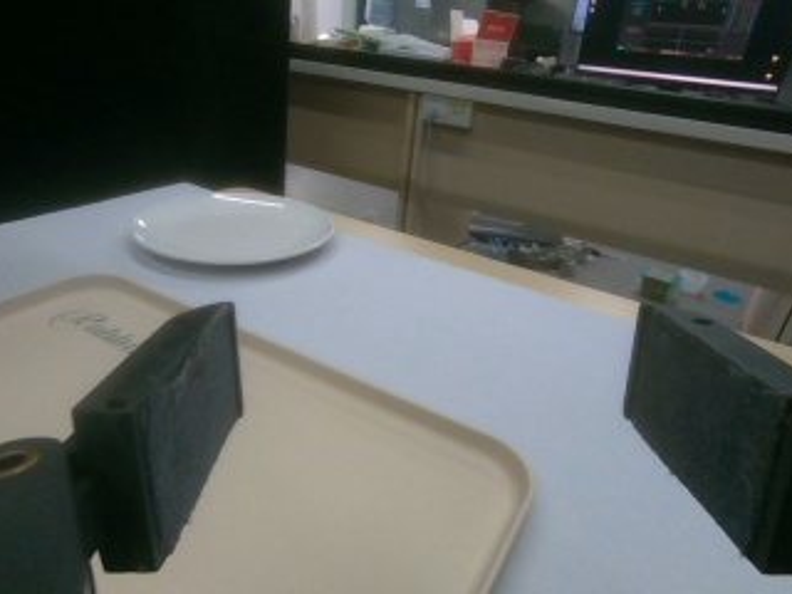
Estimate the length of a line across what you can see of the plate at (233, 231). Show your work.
Real size: about 19.7 cm
Edge pixels: (132, 227), (332, 227)
Size in the image = 332 - 132 = 200 px
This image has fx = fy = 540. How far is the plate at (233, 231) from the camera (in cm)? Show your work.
Distance from the camera = focal length * real size / size in the image = 540 * 19.7 / 200 = 53.2 cm
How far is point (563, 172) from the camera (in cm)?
156.9
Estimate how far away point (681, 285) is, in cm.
202.3
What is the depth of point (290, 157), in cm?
204.7
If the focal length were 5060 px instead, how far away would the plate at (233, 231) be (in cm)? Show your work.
Distance from the camera = focal length * real size / size in the image = 5060 * 19.7 / 200 = 498.4 cm
